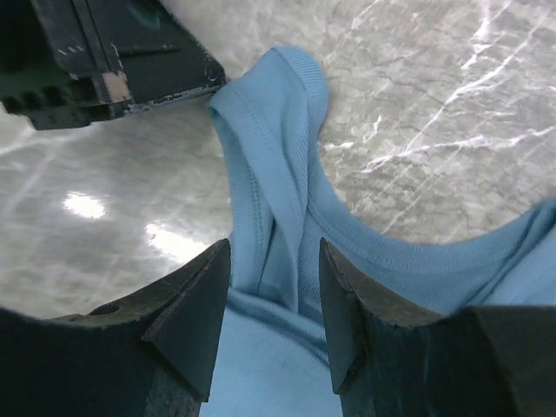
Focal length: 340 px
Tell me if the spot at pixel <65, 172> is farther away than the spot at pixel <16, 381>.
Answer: Yes
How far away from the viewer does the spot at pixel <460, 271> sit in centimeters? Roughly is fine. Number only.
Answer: 22
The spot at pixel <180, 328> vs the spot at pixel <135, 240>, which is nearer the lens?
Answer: spot at pixel <180, 328>
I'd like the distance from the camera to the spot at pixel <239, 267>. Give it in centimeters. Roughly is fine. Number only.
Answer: 21
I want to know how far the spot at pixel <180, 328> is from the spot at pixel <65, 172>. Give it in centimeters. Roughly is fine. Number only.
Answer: 18
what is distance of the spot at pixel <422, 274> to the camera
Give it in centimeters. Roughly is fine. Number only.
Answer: 22
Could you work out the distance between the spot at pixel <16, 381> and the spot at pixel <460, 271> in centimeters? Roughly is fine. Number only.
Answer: 23
